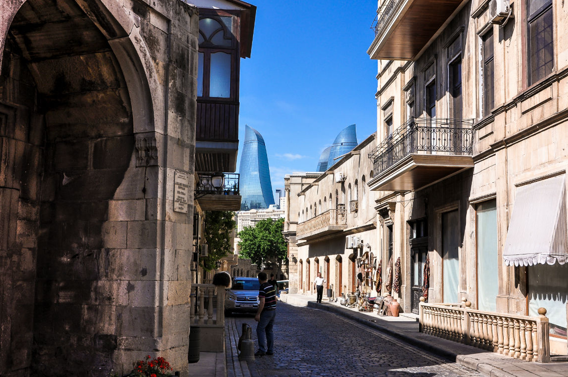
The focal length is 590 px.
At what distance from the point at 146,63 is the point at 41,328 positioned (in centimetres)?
372

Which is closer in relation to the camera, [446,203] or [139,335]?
[139,335]

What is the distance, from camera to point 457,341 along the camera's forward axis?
1306 centimetres

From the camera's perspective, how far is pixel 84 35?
697 centimetres

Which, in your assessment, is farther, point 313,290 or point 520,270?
point 313,290

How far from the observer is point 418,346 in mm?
13215

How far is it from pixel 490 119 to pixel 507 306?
4699 millimetres

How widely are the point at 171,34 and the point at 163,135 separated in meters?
1.39

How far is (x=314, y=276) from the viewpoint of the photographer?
4292 centimetres

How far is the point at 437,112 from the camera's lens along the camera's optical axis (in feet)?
62.5

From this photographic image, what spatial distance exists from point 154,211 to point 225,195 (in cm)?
1459

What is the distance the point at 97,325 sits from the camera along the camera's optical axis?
295 inches

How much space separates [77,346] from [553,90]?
9851 millimetres

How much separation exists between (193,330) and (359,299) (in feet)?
51.3

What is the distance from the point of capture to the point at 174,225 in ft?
25.0

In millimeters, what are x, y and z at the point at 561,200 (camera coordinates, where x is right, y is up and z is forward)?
(5300, -238, 11169)

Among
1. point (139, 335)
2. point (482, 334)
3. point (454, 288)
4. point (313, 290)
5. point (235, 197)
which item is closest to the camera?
point (139, 335)

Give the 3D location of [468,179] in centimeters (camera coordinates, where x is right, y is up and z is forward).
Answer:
(517, 25, 1647)

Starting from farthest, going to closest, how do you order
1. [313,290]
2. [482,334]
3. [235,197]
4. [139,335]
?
[313,290] > [235,197] > [482,334] > [139,335]

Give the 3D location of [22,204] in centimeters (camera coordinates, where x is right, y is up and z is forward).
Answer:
(-339, -21, 775)

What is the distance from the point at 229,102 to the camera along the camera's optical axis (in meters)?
15.2

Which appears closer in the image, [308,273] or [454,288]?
[454,288]

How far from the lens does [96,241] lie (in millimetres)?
7683
